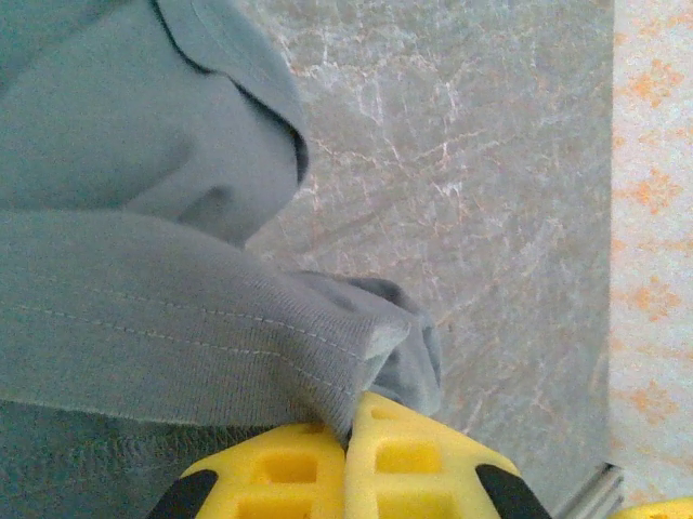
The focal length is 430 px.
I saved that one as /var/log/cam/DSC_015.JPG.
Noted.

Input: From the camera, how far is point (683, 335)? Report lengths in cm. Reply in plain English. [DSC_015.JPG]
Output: Along the camera's viewing axis, point (683, 335) is 54.1 cm out.
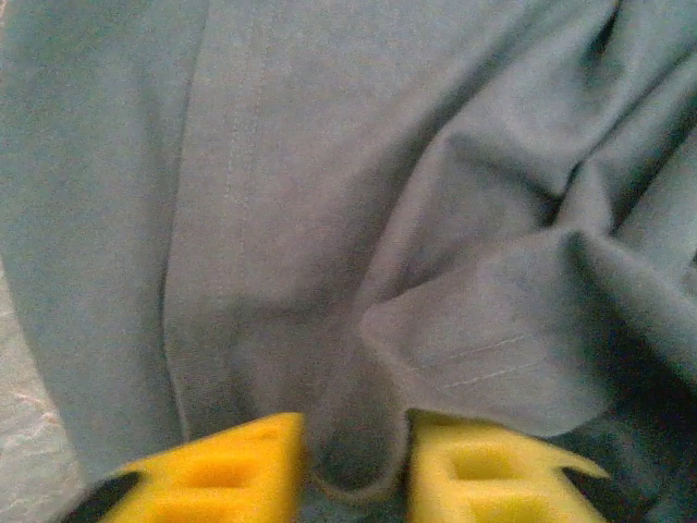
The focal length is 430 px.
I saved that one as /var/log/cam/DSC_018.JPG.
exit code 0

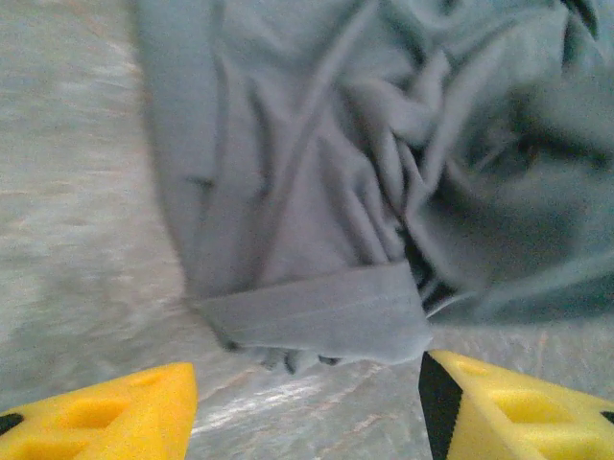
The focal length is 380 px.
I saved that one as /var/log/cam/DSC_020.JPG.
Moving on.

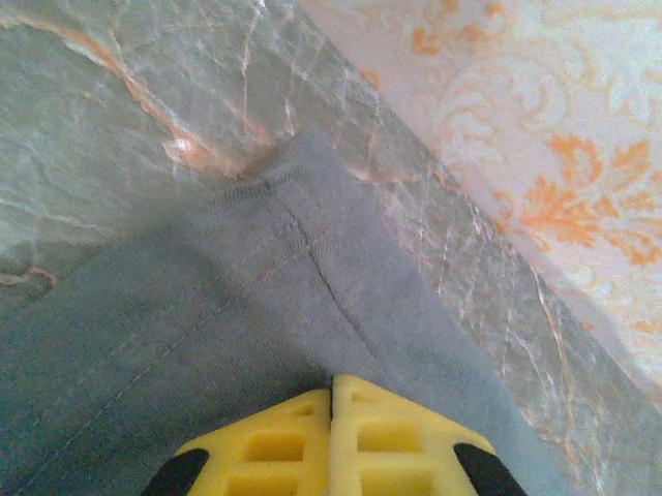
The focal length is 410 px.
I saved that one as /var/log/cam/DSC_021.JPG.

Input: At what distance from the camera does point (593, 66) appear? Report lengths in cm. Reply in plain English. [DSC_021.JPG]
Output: The distance between the lens and point (593, 66) is 9.0 cm.
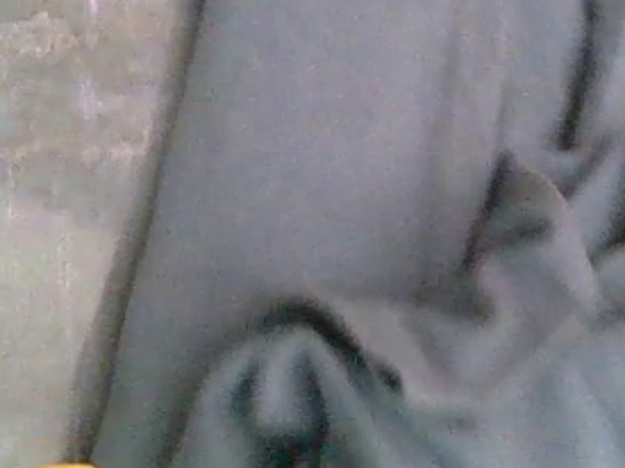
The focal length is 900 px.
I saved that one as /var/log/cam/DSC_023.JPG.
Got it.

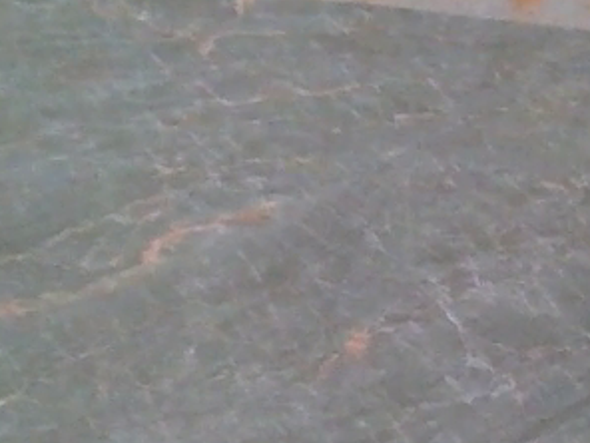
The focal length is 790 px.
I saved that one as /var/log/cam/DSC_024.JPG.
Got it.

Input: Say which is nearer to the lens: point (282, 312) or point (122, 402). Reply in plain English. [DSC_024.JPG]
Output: Between point (282, 312) and point (122, 402), the one more in the foreground is point (122, 402).
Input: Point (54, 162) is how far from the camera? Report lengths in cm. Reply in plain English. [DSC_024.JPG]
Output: The z-distance from the camera to point (54, 162) is 44.3 cm.
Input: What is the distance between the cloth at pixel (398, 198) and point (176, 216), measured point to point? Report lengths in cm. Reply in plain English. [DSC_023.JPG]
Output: The estimated distance from point (176, 216) to the cloth at pixel (398, 198) is 6.6 cm.
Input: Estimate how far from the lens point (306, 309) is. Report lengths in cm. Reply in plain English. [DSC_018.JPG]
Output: The distance between the lens and point (306, 309) is 13.8 cm.
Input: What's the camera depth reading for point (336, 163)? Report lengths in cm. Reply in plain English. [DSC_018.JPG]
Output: Point (336, 163) is at a depth of 14.6 cm.
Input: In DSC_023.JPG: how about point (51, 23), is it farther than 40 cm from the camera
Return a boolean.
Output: false
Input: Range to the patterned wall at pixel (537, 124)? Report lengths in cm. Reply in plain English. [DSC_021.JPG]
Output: The estimated depth of the patterned wall at pixel (537, 124) from the camera is 10.8 cm.
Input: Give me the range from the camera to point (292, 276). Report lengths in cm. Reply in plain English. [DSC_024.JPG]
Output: Looking through the camera, point (292, 276) is about 41.7 cm away.
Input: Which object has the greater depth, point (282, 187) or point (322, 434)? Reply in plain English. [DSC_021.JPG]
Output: Comparing point (322, 434) and point (282, 187), the more distant object is point (282, 187).
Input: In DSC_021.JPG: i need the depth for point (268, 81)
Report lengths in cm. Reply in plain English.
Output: Along the camera's viewing axis, point (268, 81) is 9.4 cm out.
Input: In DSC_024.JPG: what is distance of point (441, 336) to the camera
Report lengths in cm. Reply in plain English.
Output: The range from the camera to point (441, 336) is 40.6 cm.
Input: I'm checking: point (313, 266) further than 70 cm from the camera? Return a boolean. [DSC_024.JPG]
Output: false
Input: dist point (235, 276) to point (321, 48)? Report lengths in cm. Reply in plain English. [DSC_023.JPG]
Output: Straight-line distance, point (235, 276) to point (321, 48): 6.1 cm.
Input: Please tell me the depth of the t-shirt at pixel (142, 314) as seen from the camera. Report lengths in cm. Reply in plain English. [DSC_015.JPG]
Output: The z-distance from the camera to the t-shirt at pixel (142, 314) is 8.1 cm.
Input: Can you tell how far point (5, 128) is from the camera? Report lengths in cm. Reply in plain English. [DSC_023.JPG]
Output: Seen from the camera, point (5, 128) lies at a depth of 17.7 cm.
